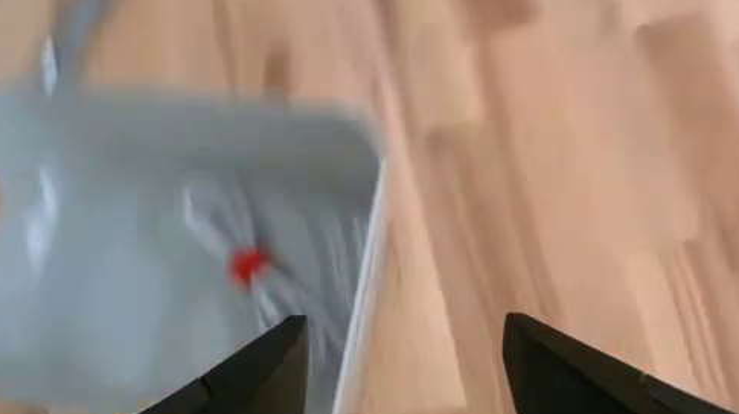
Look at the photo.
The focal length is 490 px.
Query: Give a pixel on the pale grey bin, and its distance along the optical axis in inches.
Result: [6, 324], 11.3 in
